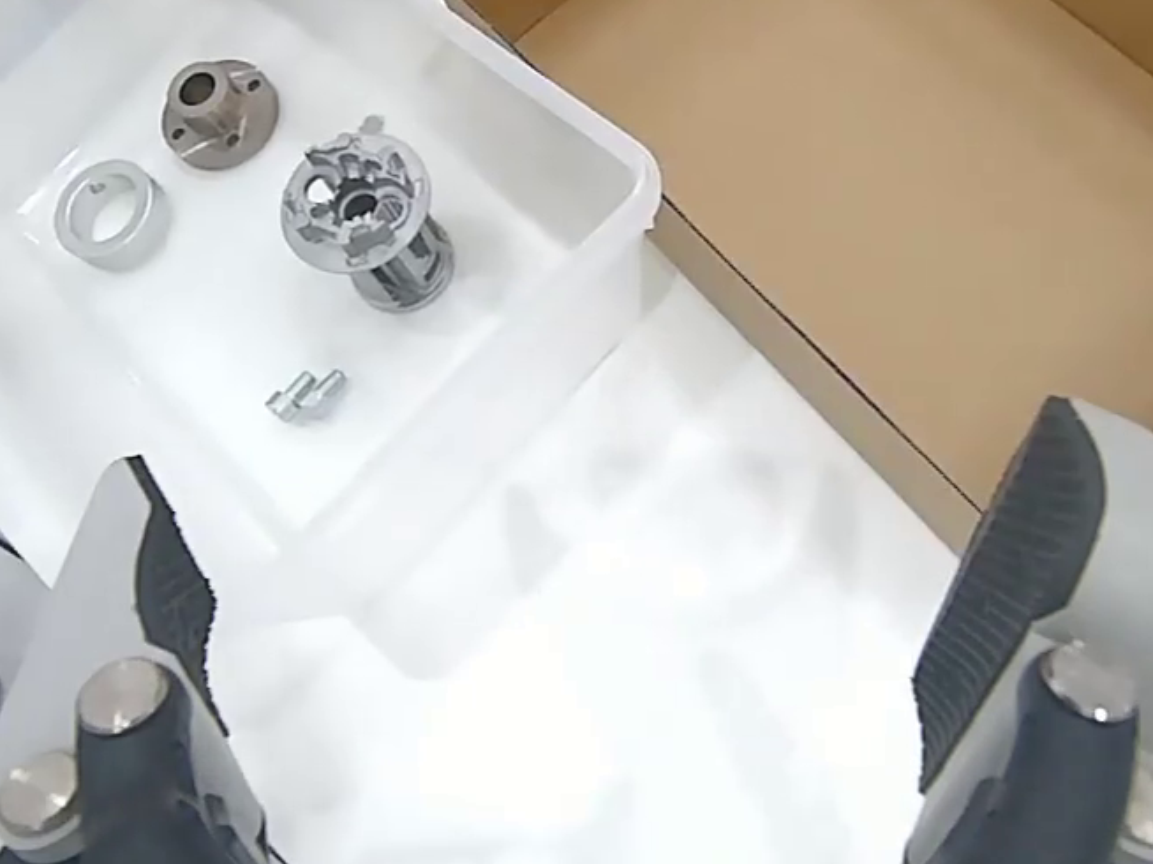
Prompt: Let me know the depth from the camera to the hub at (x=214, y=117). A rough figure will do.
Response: 38 centimetres

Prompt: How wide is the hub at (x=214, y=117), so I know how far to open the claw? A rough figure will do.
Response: 5 centimetres

